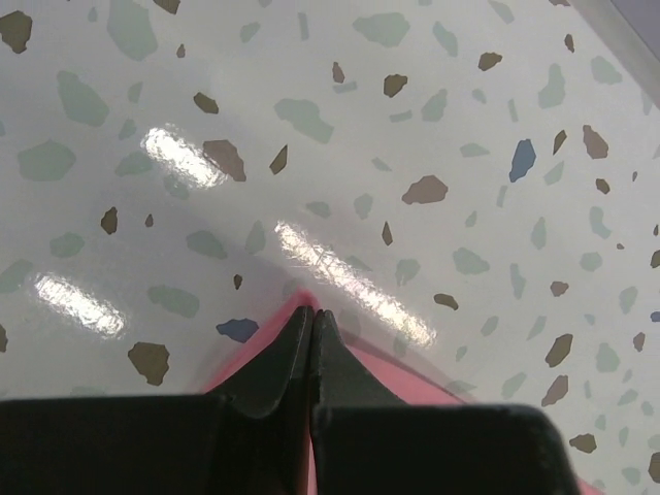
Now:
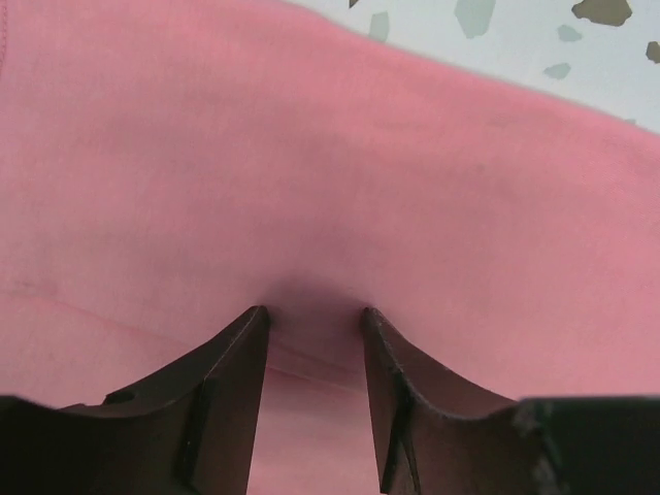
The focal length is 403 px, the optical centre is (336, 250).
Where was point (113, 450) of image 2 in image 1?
on the gripper
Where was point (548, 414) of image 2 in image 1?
on the gripper
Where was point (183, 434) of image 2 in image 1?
on the gripper
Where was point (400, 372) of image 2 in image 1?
on the gripper
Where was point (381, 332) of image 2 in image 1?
on the gripper
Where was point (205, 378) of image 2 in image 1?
on the gripper
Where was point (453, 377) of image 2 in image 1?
on the gripper
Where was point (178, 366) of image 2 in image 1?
on the gripper
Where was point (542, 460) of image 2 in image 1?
on the gripper
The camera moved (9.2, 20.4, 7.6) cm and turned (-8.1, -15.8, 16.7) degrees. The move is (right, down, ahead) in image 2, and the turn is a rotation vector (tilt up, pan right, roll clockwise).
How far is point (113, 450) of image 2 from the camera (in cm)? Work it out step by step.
In image 1: it moves with the camera, so can't triangulate
Depth by eye ≈ 4.7 cm
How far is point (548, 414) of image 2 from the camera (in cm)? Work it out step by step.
In image 1: it moves with the camera, so can't triangulate
Depth by eye ≈ 3.3 cm
